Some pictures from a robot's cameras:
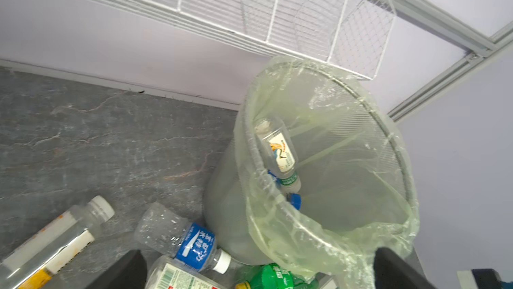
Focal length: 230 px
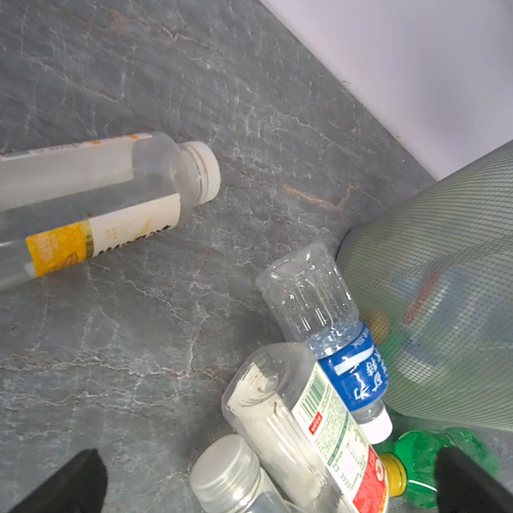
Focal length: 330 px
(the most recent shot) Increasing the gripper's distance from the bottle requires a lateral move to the right.
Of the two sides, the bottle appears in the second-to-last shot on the left.
